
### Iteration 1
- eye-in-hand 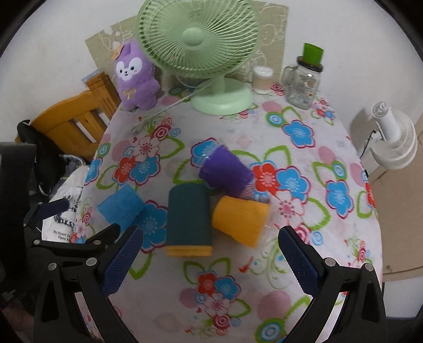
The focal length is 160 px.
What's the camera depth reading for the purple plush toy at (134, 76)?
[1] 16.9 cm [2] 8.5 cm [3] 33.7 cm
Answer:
3

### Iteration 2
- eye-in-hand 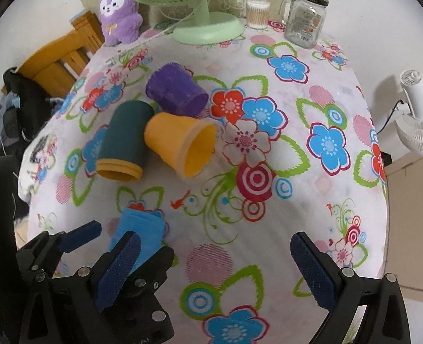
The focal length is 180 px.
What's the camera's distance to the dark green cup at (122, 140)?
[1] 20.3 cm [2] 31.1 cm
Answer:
1
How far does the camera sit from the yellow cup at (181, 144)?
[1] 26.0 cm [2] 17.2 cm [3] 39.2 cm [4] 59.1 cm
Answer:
2
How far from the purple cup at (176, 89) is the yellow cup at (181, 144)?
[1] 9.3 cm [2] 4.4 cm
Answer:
1
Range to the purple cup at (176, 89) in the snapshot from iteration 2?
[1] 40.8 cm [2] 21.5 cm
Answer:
2
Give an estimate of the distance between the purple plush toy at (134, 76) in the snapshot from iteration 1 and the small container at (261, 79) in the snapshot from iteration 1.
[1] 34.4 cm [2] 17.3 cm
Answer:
1
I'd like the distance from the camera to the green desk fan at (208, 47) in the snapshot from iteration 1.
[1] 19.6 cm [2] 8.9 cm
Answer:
1
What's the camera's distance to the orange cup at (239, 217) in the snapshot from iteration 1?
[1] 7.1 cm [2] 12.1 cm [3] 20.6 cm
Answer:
3
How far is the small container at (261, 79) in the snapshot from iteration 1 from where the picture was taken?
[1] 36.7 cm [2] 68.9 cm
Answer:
1
